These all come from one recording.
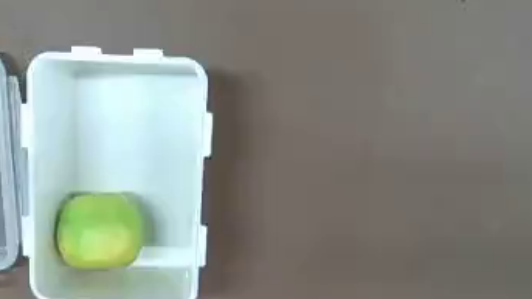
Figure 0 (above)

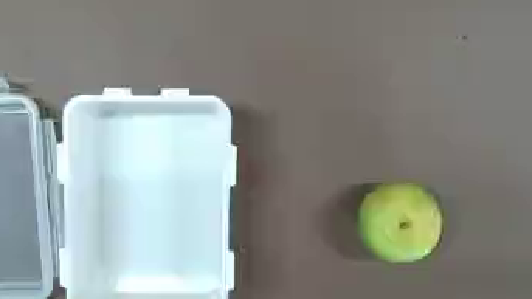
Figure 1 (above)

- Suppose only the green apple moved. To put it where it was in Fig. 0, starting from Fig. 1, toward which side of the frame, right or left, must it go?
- left
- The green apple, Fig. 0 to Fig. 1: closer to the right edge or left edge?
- right edge
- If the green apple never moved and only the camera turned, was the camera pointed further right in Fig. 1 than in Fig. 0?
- no
